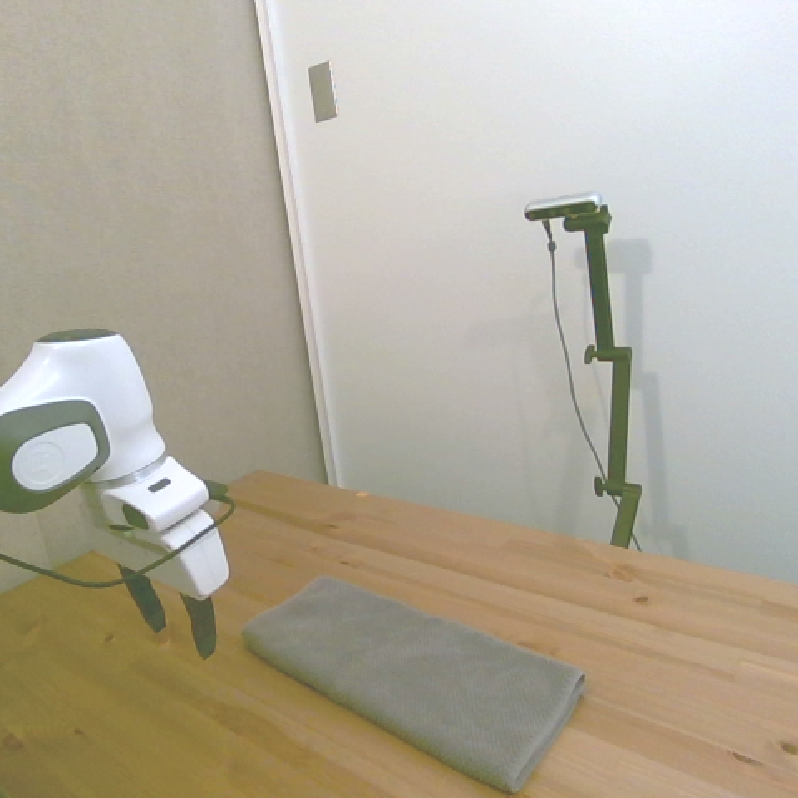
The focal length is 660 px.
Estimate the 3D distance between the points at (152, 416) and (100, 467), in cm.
7.4
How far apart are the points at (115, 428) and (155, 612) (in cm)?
25.5
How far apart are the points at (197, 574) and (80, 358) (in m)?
0.22
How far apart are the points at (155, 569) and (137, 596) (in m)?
0.10
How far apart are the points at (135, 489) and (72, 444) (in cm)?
8.4
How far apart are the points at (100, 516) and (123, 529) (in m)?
0.03
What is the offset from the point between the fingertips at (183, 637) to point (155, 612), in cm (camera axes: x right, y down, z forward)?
-3.6, -2.1, 1.7
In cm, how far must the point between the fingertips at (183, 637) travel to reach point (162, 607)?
4.5
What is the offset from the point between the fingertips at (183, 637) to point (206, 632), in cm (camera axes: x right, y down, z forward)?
3.5, -2.1, -4.3
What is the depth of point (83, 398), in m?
0.56
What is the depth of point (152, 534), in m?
0.60
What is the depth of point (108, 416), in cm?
57.8
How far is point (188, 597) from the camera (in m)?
0.64
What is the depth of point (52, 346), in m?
0.56
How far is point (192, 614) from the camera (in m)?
0.65
